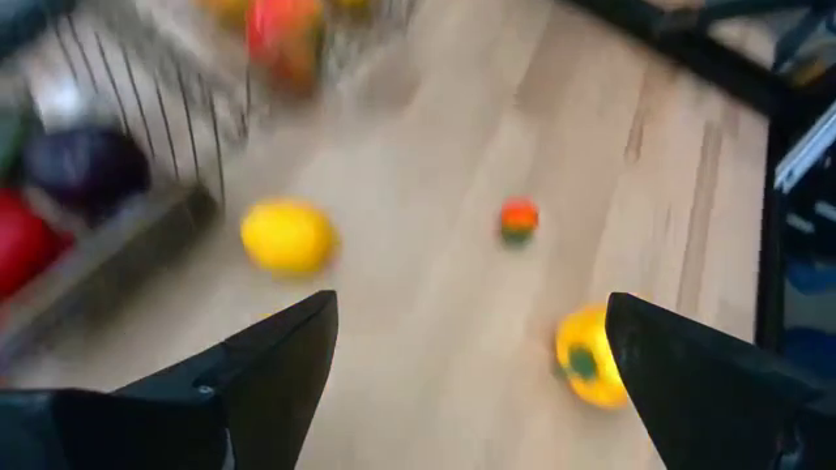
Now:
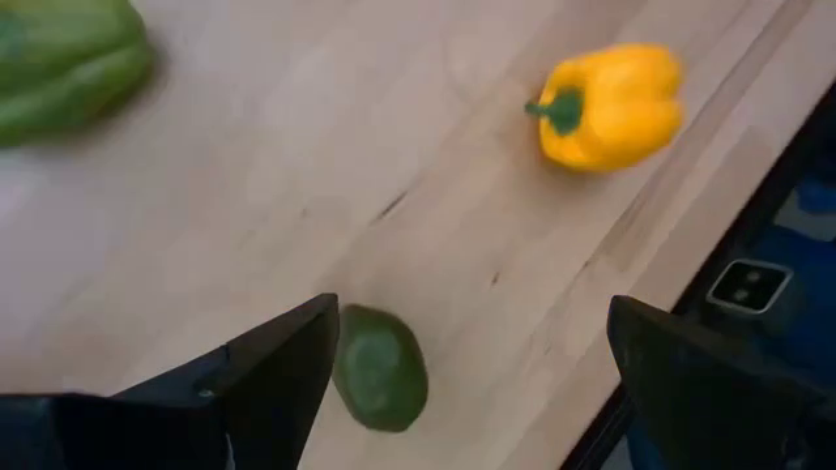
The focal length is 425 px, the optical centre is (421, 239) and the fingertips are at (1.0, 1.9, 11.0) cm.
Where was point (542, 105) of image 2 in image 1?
[563, 365]
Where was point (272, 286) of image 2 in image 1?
out of view
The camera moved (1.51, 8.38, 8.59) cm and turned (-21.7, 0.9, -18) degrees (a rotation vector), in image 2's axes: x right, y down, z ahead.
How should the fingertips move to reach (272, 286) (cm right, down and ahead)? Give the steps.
In image 1: out of view, so can't triangulate
Depth ~ 25.2 cm
Right of the camera = (x - centre x) * depth / focal length = (272 - 421) * 25.2 / 425 = -8.8 cm
Down from the camera = (y - centre y) * depth / focal length = (286 - 239) * 25.2 / 425 = 2.8 cm
From the fingertips = (right, down, depth) - fingertips = (-8.8, 2.8, 25.2) - (1.0, 1.9, 11.0) = (-9.8, 0.9, 14.2) cm
Between the fingers? no
